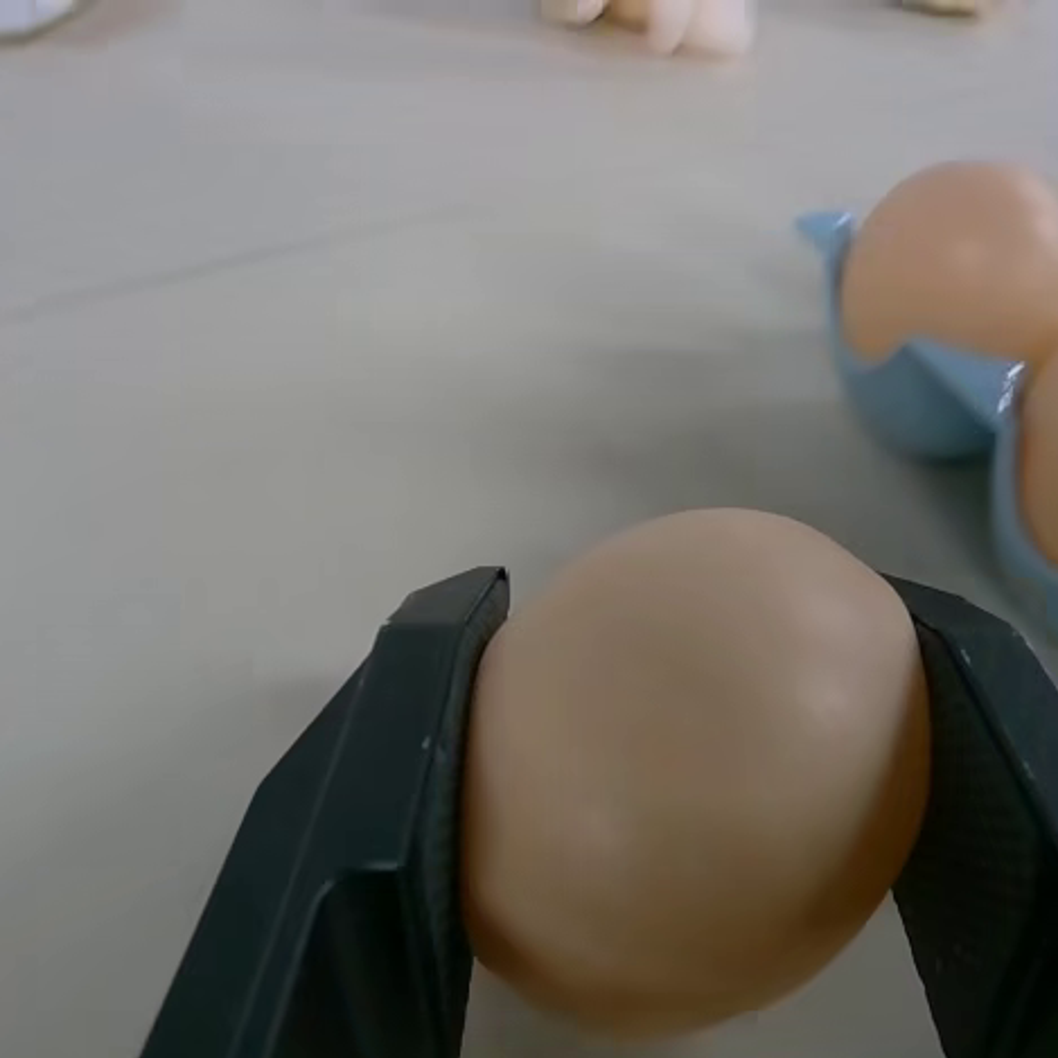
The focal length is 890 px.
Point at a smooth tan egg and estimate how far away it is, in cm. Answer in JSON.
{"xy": [695, 777], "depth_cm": 6.7}
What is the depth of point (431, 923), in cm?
6.1
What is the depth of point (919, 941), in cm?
7.8
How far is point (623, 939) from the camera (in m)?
0.065
